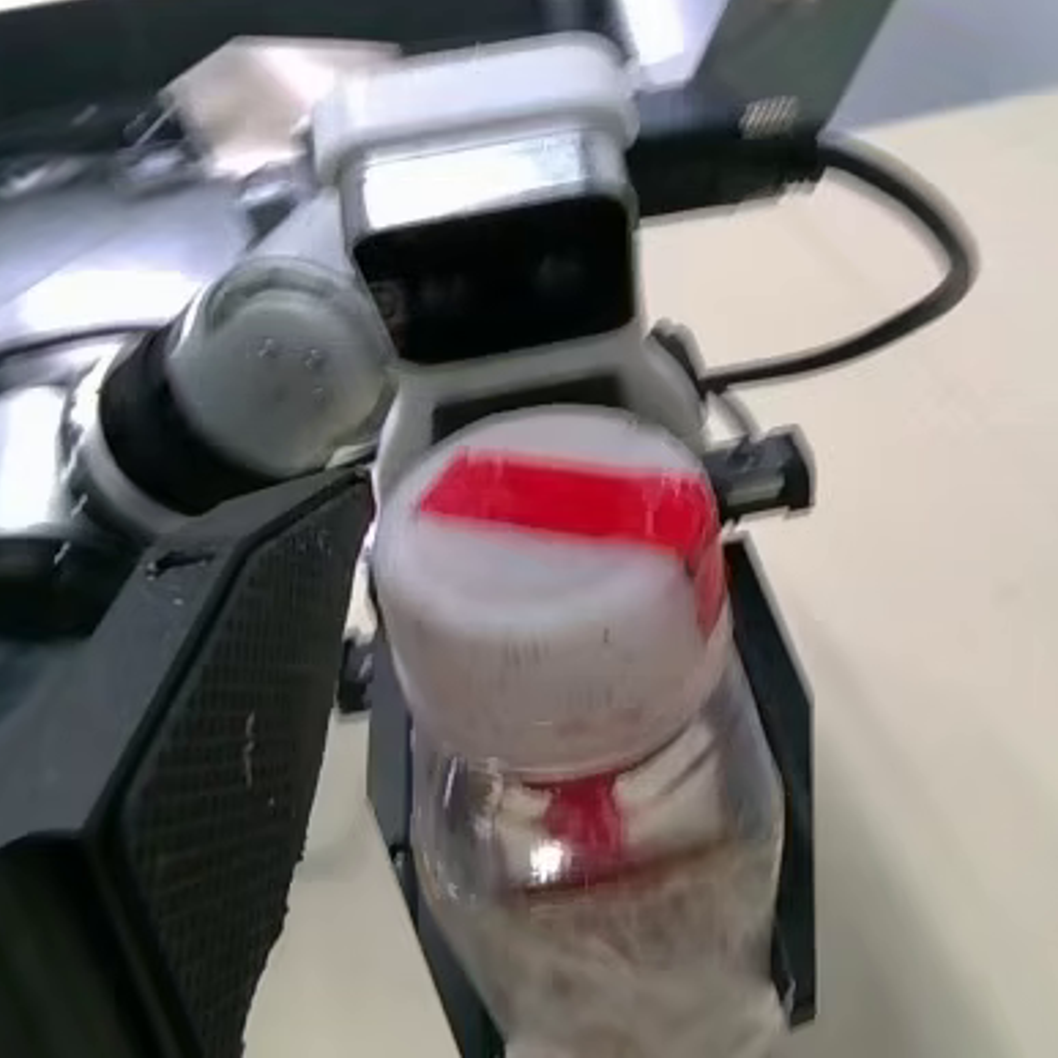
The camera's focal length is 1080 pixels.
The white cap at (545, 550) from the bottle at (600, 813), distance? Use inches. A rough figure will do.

around 1 inch

